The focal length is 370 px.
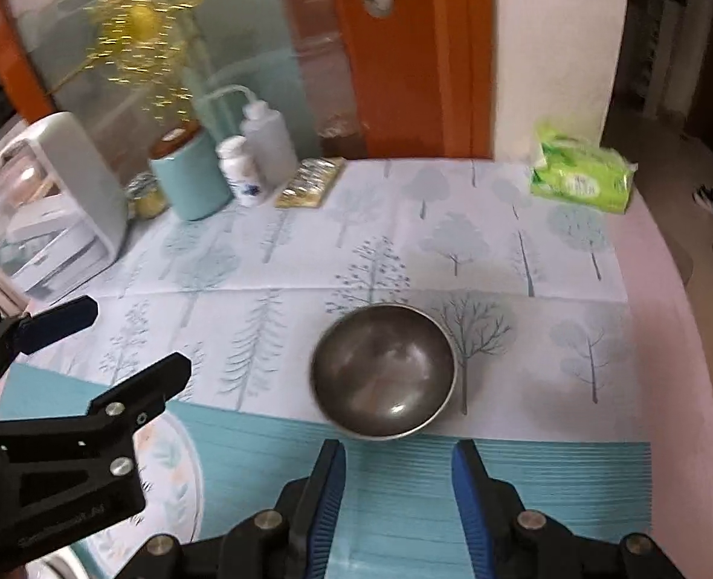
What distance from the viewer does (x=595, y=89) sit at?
35.7cm

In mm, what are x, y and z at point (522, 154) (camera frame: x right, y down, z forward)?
(230, -205, 471)

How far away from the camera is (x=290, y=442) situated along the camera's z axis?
0.296 metres

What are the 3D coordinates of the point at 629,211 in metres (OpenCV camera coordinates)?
(0.351, -0.122, 0.384)

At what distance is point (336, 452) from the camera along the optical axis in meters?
0.107

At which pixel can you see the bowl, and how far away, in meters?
(384, 372), 0.283 meters

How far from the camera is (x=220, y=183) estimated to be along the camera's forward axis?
0.513 metres

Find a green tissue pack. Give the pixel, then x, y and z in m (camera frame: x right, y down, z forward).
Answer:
[581,176], at (0.269, -0.153, 0.382)

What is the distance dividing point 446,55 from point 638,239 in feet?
1.070

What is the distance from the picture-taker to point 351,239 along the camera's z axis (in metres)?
0.429

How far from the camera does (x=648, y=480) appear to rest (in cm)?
20.1

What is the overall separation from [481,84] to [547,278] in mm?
266

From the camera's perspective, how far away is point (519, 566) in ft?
0.182

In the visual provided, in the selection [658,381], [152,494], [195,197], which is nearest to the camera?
[658,381]

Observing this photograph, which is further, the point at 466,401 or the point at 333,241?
the point at 333,241

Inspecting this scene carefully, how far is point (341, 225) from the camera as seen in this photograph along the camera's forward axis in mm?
448

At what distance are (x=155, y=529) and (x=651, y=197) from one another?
82.81 inches

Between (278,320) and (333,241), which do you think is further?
(333,241)

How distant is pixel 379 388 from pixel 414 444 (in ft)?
0.179
